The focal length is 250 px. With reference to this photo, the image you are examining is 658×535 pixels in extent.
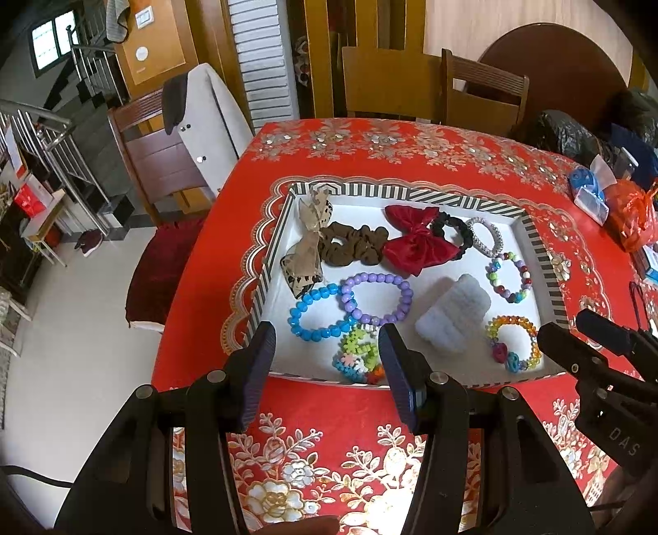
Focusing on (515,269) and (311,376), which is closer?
(311,376)

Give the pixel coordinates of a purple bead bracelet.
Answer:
(376, 298)

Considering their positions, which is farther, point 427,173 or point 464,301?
point 427,173

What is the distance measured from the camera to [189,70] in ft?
1.64

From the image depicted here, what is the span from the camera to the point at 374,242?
0.861 feet

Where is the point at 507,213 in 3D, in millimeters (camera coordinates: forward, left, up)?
(278, -251, 77)

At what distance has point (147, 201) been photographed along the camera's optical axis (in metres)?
0.74

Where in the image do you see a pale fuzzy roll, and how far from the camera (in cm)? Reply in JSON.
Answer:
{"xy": [452, 313], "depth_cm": 19.5}

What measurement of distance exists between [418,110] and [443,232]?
2.508ft

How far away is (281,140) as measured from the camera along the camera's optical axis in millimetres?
450

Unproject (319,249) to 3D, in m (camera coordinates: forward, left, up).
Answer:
(0.251, 0.006, 0.020)

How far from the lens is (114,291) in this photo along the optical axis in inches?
46.55

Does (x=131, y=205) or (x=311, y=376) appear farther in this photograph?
(x=131, y=205)

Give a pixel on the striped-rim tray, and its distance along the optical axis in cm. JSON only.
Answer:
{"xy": [415, 194], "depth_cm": 29.0}

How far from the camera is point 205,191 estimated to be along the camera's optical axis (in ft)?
2.90

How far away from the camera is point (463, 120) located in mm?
701

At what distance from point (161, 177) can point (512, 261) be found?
97.5 cm

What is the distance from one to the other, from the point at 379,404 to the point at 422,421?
0.15 metres

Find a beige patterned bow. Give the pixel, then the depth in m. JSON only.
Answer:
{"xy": [306, 247], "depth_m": 0.246}

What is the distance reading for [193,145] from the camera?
2.140 ft

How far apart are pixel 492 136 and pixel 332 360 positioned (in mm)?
642

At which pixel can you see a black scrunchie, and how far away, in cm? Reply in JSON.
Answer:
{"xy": [450, 231], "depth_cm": 29.3}

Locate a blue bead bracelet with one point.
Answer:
(317,315)
